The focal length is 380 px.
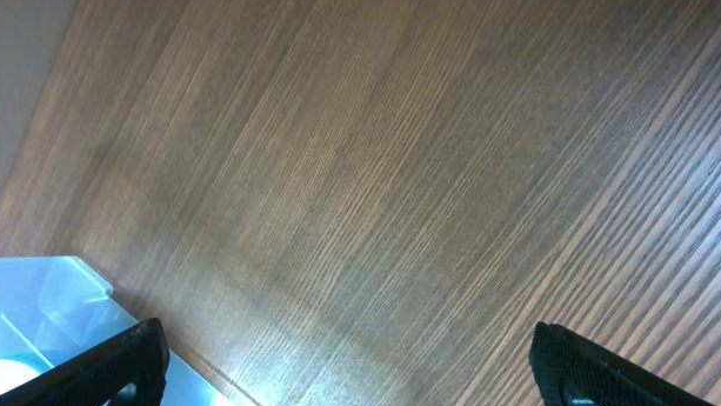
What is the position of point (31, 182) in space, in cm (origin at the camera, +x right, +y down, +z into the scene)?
(-35.5, -2.2, 40.6)

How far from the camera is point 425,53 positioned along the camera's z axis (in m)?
0.275

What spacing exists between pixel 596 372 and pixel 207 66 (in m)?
0.353

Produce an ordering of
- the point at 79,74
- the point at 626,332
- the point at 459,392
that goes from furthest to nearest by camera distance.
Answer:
the point at 79,74 > the point at 459,392 > the point at 626,332

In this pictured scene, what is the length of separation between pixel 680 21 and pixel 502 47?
0.330ft

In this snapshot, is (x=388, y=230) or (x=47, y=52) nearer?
(x=388, y=230)

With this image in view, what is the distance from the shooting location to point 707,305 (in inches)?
8.83

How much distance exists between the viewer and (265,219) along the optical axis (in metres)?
0.316

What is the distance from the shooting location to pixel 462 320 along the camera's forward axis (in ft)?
0.876

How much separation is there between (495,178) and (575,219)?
0.184 ft

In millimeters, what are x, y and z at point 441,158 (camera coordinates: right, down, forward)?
(58, -32, 272)

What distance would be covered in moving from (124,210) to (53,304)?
0.328 feet

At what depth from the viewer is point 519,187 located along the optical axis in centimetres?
25.6

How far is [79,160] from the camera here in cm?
38.3

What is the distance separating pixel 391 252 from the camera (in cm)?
28.3

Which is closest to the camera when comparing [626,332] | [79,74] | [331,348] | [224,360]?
[626,332]

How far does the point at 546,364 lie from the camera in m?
0.090

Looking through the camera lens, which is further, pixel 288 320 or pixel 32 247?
pixel 32 247

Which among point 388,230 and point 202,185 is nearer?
point 388,230

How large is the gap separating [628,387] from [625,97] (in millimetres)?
232

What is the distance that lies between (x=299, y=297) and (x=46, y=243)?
0.300 metres

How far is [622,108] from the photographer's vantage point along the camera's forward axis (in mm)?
237

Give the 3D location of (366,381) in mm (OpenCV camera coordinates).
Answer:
(5, 135, 289)
